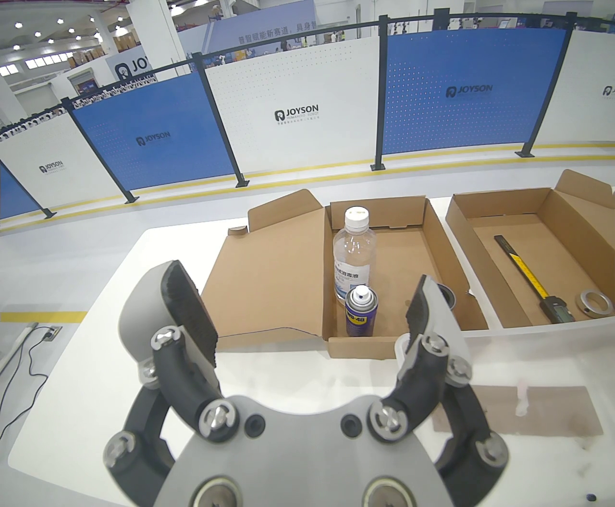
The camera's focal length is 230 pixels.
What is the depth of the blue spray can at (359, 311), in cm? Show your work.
Physical size ≈ 4.1 cm
Endpoints: (345, 311), (376, 311)
Size in the image = 376 - 345 = 31 px
Depth = focal length × physical size / size in the image = 230 × 4.1 / 31 = 30.4 cm
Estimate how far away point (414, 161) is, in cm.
229.1
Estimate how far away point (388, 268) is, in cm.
45.0
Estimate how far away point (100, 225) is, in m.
2.42
